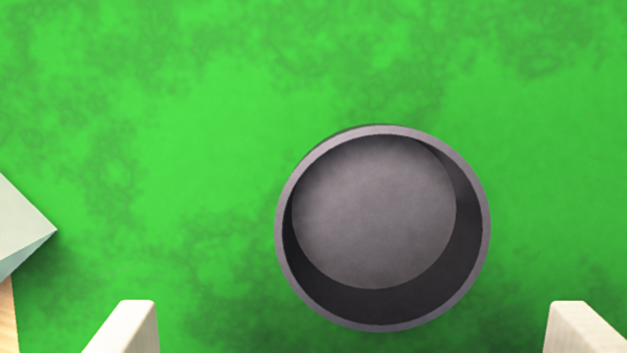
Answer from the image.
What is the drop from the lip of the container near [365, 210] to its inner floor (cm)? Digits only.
2.1
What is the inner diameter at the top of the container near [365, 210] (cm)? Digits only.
5.5
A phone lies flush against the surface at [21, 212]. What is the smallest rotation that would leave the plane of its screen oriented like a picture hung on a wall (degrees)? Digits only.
0
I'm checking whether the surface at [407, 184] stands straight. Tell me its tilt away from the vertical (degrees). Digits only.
90
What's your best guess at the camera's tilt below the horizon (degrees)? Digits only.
79
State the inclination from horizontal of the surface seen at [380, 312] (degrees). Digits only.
88
